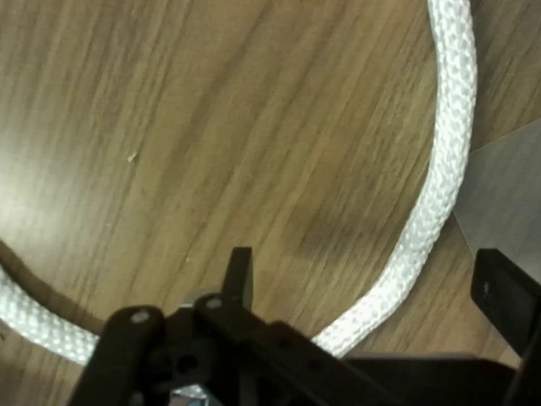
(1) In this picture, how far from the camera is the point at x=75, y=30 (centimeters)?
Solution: 16.3cm
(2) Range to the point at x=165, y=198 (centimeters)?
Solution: 17.8cm
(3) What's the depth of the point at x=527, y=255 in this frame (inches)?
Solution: 6.9in
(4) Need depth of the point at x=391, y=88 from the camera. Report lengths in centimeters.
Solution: 16.2cm
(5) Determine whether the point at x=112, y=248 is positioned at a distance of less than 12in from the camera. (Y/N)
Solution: Y
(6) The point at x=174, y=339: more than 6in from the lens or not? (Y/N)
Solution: N
